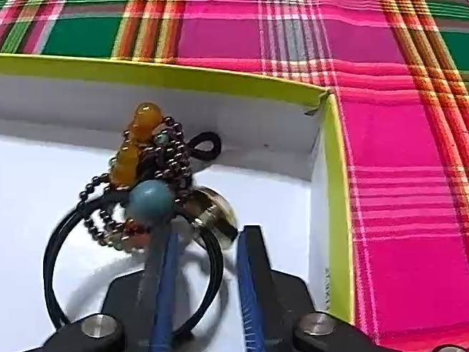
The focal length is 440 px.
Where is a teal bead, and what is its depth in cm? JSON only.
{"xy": [148, 203], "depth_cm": 12.3}
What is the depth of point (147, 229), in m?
0.132
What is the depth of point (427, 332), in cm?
11.7
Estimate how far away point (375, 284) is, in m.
0.129
